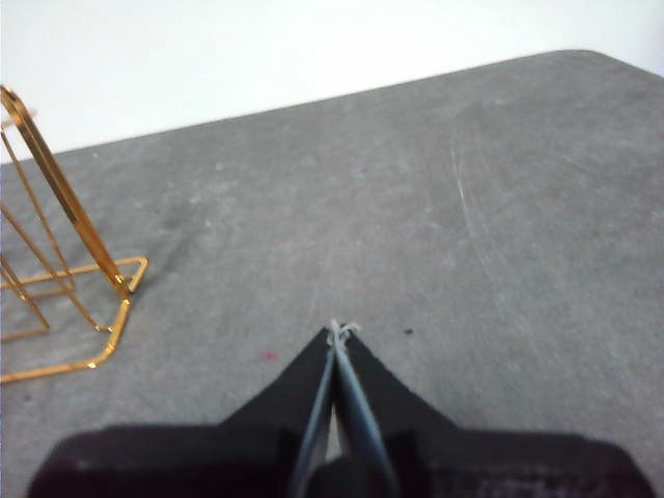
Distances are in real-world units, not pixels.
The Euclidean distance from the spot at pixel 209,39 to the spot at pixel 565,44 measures 537 mm.
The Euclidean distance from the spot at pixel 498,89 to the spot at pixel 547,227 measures 334 mm.
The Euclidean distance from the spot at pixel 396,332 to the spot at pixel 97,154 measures 578 mm.
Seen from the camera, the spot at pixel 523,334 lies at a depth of 274 mm.
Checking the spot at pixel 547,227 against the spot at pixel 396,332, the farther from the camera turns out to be the spot at pixel 547,227.
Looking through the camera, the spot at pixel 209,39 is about 667 mm away.
